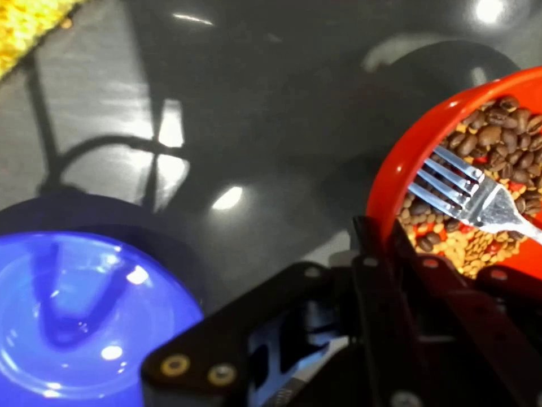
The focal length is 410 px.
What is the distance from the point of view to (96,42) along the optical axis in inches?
8.09

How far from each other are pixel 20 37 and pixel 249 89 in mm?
101

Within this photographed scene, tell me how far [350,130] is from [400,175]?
8.8 cm

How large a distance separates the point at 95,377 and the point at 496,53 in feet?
0.99

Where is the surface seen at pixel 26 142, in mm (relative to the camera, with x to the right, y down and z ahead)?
(-119, -30, 213)

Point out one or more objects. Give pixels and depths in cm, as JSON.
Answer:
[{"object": "silver metal fork", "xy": [498, 209], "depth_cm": 18.4}]

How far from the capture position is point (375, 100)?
0.764ft

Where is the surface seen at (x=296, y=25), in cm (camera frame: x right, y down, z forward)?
(1.4, -9.3, 21.6)

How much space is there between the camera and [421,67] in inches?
9.12

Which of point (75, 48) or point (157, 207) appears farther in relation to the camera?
point (157, 207)

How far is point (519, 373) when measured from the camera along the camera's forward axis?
0.236ft

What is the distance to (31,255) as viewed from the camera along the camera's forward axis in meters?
0.22

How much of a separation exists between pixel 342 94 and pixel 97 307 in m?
0.18

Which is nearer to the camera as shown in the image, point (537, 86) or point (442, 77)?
point (537, 86)

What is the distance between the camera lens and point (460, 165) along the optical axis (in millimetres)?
179

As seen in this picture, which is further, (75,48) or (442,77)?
(442,77)

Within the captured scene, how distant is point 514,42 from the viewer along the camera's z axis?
23.5 cm

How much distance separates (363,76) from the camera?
22.8 centimetres
